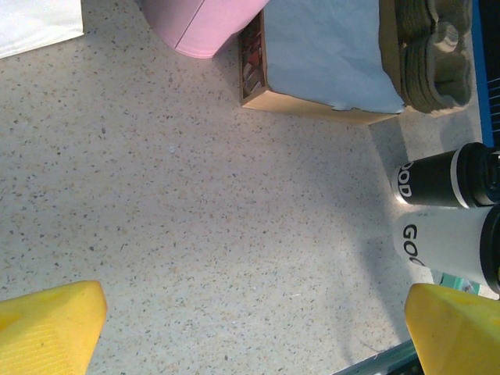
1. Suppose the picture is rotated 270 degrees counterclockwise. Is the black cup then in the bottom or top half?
bottom
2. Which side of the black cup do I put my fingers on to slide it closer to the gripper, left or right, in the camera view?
right
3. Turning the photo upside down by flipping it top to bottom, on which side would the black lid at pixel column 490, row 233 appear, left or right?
right
